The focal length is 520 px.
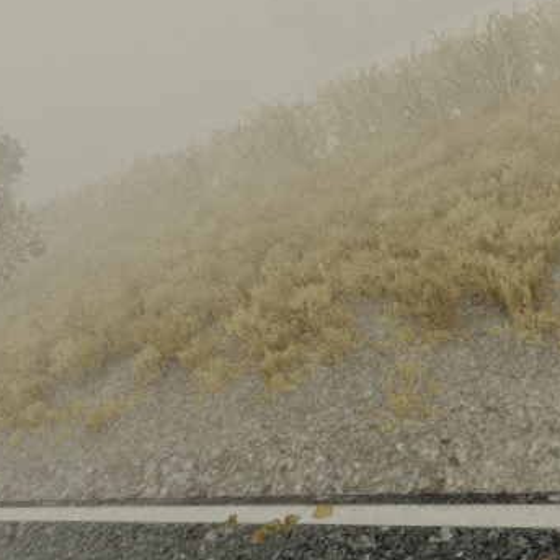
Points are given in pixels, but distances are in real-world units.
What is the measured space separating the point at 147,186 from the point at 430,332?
47.0 feet

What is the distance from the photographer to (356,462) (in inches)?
171

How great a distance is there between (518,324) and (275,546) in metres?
2.86

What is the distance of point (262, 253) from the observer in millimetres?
9787

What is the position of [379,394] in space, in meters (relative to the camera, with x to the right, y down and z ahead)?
(0.94, 1.07, 4.97)

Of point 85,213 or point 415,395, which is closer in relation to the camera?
point 415,395

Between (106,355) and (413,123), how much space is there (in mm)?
8393

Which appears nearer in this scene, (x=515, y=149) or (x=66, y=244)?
(x=515, y=149)

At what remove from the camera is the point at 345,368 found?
557cm

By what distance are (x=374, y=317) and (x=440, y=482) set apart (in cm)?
258

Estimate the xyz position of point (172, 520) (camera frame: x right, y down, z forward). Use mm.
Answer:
(-919, 2045, 4561)

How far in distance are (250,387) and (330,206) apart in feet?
16.1

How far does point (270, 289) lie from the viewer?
6.66 metres

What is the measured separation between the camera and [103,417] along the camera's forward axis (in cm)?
699

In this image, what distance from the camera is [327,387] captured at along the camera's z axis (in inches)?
213

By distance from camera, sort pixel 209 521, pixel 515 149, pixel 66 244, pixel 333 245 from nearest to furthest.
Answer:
pixel 209 521 → pixel 333 245 → pixel 515 149 → pixel 66 244

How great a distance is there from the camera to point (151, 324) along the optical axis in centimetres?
794

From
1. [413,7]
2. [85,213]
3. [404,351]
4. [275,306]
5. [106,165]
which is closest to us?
[404,351]

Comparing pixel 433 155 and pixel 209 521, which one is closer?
pixel 209 521

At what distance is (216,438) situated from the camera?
18.2 feet

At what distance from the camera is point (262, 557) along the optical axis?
378cm

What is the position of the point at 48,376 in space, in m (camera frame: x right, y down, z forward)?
(-4.10, 1.69, 9.39)
